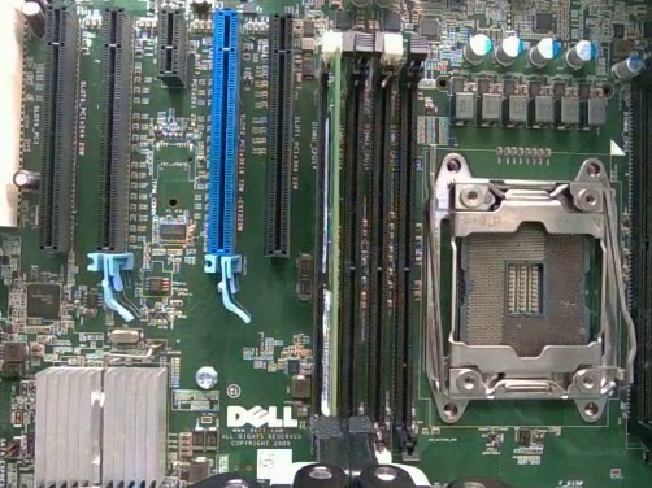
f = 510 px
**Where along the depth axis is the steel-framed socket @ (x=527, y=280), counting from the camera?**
~0.201 meters.

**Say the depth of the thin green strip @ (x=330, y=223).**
~0.190 meters.

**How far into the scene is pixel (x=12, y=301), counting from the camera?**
~0.190 meters.

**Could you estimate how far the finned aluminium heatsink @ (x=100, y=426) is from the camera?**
~0.184 meters.

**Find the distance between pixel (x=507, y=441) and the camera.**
~0.201 meters.

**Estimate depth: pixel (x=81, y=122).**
~0.193 meters.

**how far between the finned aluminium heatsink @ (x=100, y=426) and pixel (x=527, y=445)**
~0.163 meters.

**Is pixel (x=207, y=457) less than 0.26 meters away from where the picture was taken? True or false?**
True.

